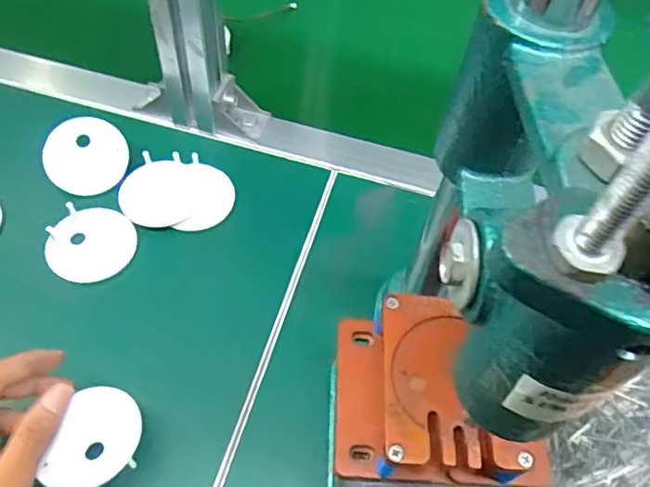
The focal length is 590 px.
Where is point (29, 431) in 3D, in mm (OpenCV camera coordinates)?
(-156, 99, 313)

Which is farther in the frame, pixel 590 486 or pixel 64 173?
pixel 64 173

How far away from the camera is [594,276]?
4.66 inches

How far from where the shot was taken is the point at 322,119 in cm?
106.9

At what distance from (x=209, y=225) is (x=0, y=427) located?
19.3cm

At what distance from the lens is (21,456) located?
309mm

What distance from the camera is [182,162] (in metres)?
0.46

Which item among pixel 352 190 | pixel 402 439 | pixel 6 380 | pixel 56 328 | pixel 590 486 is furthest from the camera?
pixel 352 190

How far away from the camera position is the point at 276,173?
0.48m

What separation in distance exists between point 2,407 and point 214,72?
0.902 feet

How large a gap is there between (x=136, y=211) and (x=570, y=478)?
345mm

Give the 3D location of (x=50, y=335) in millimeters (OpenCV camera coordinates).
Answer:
(-201, 67, 435)

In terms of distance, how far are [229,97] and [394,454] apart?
12.75 inches

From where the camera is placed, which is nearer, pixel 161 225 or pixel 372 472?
pixel 372 472

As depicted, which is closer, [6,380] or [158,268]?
[6,380]

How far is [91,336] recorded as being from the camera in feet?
1.43

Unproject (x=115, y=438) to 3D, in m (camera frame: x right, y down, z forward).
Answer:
(-0.122, 0.114, 0.348)

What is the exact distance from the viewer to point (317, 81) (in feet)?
3.37

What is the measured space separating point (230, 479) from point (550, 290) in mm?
279

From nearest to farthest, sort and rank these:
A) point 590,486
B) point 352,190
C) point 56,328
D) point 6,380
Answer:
point 6,380 < point 590,486 < point 56,328 < point 352,190

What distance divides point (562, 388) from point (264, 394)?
10.00 inches

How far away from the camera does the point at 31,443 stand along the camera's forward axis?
0.31 m

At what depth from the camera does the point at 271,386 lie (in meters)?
0.40
